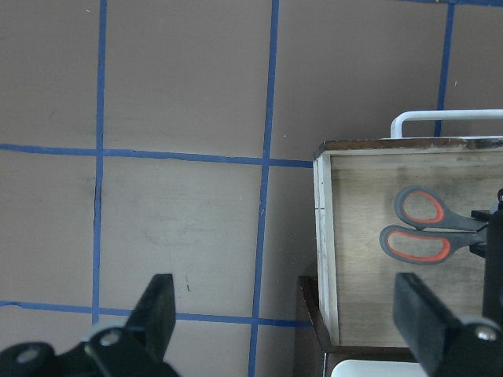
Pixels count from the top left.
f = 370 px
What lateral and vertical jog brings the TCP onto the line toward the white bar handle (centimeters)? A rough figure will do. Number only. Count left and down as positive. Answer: [-17, -6]
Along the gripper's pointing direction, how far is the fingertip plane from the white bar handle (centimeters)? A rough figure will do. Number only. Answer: 25
